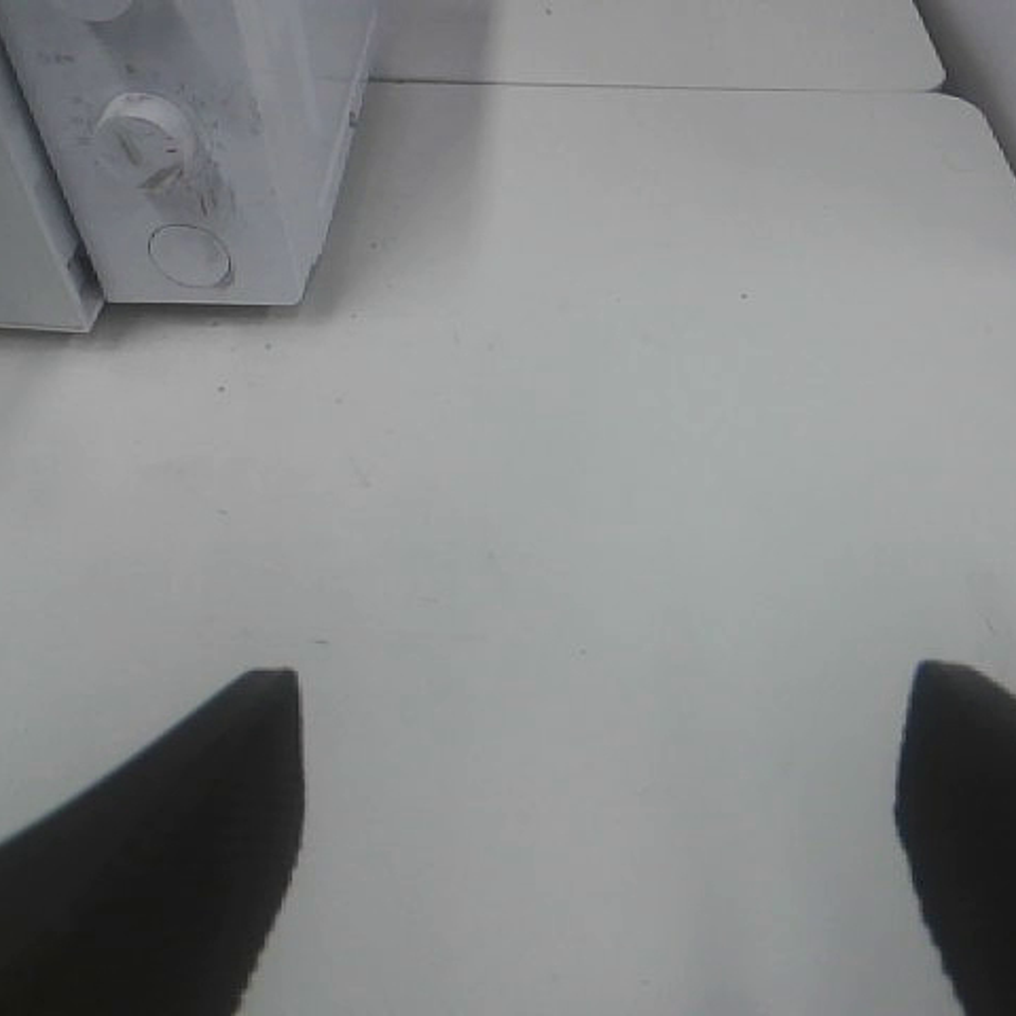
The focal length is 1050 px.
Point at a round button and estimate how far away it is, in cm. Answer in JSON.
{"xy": [191, 255], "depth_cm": 48.9}
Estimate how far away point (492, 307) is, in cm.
54.1
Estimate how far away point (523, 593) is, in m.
0.422
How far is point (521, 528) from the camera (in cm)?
44.4
